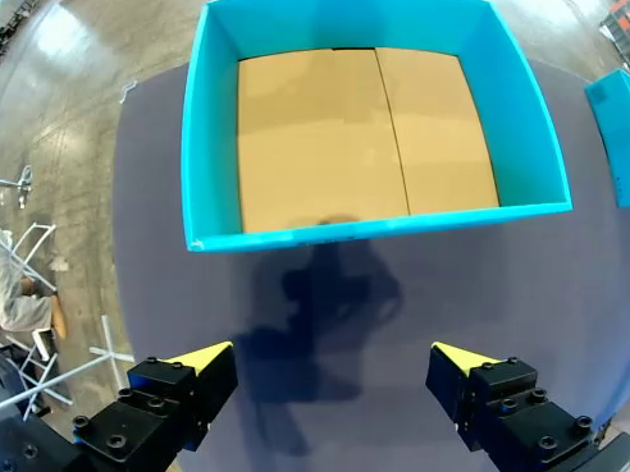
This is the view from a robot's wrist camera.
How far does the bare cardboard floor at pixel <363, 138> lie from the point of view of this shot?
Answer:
33.6 cm.
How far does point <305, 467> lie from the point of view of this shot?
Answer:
32.1 cm.
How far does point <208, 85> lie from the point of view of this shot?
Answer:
24.1 cm.
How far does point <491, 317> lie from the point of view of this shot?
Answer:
32.1 cm.
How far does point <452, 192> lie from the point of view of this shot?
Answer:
32.8 cm.
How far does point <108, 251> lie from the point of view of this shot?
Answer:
115.5 cm.
